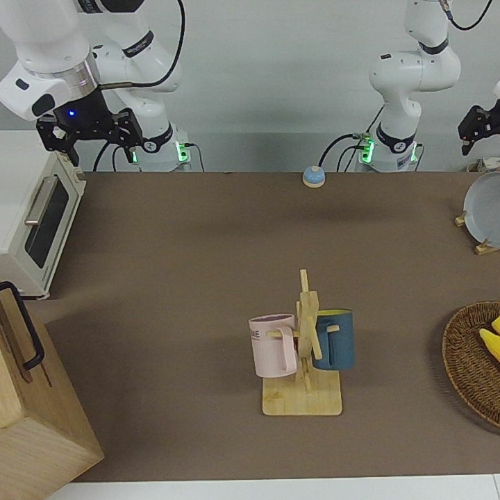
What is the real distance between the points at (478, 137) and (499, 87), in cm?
14.0
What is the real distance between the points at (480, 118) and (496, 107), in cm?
3.0
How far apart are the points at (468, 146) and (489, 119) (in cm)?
6.7
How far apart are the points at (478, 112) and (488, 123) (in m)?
0.028
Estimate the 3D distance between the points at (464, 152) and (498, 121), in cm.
8.6
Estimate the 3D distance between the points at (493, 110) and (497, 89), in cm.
9.5
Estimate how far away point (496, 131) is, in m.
0.769
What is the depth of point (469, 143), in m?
0.803
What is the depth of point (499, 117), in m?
0.749
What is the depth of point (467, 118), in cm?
77.7
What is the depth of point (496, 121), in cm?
75.7
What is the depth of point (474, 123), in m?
0.762
